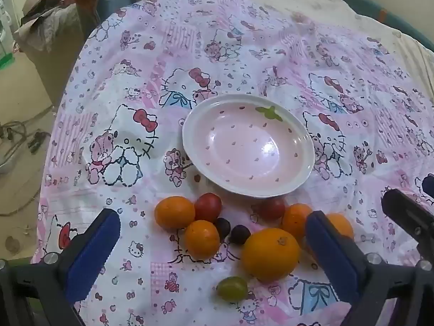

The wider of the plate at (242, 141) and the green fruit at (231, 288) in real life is the plate.
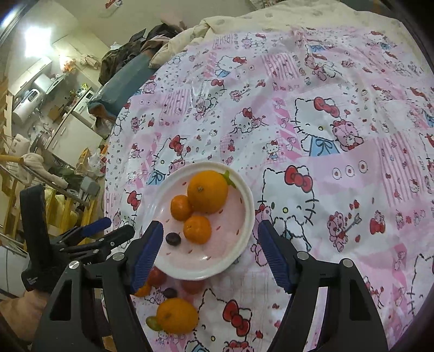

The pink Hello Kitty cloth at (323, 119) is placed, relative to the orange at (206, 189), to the right in this shot.
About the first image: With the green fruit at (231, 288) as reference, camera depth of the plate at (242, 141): farther.
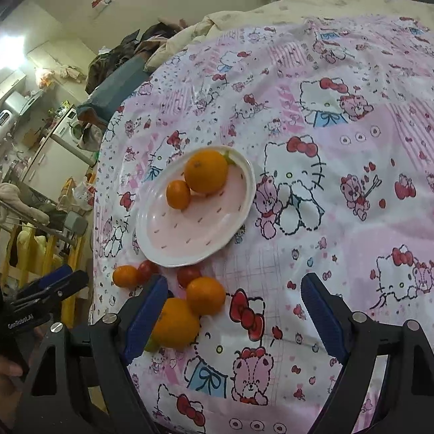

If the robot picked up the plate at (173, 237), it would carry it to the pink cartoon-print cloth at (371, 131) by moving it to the right in the frame.
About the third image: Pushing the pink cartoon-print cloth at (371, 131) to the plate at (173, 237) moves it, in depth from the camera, farther
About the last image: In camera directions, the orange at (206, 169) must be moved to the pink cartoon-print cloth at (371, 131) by 21 cm to the right, 5 cm up and 6 cm back.
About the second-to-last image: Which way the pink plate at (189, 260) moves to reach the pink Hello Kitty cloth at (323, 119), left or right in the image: right.
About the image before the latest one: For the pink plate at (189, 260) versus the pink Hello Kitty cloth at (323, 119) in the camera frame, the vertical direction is down.
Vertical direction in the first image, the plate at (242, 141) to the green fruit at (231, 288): down.
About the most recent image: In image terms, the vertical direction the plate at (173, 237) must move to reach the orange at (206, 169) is up.
